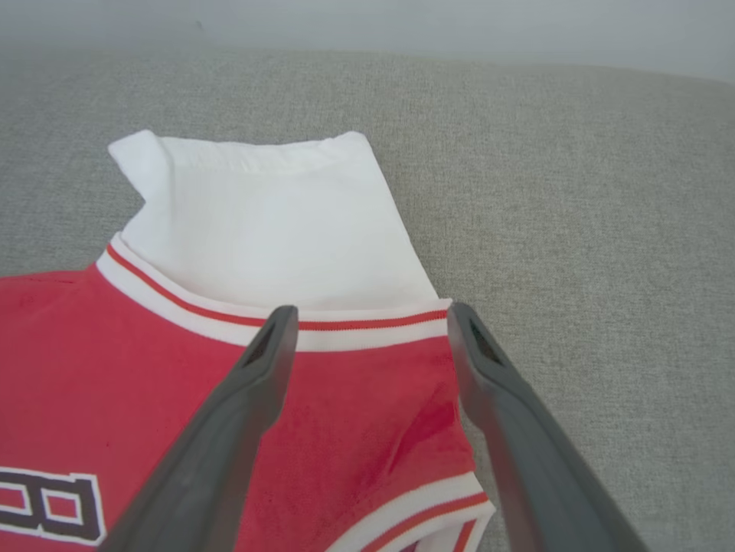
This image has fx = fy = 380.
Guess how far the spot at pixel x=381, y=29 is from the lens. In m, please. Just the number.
0.37

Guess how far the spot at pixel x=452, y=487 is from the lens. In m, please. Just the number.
0.14

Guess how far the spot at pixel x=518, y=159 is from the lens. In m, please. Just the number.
0.21

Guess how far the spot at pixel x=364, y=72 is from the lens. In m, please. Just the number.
0.24

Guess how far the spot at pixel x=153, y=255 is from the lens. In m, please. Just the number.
0.16

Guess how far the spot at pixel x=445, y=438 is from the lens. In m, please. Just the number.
0.15

